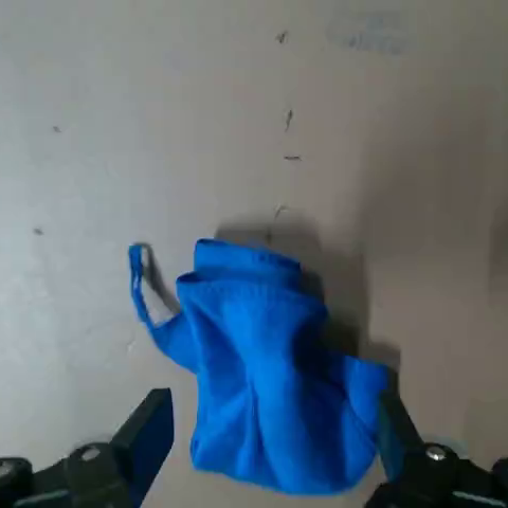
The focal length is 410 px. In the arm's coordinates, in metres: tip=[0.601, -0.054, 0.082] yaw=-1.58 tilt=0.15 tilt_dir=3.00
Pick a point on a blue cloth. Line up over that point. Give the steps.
Blue cloth: pixel (267, 372)
Going straight down, the gripper lands at: (283, 347)
Offset right in the image ≈ -0.009 m
Offset up in the image ≈ -0.015 m
Image right, in the arm's axes = (cos(yaw), sin(yaw)) = (cos(-1.58), sin(-1.58)) = (-0.009, -1.000)
Image up, in the arm's axes = (-sin(yaw), cos(yaw)) = (1.000, -0.009)
Move = offset right × image right + offset up × image up = -0.009 × (-0.009, -1.000) + (-0.015) × (1.000, -0.009) = (-0.015, 0.009) m
New position = tip + move = (0.601, -0.054) + (-0.015, 0.009) = (0.586, -0.045) m
Length of the move = √((-0.015)² + 0.009²) = 0.017 m
Lined up already (within 0.02 m)? 0.017 < 0.02, so yes
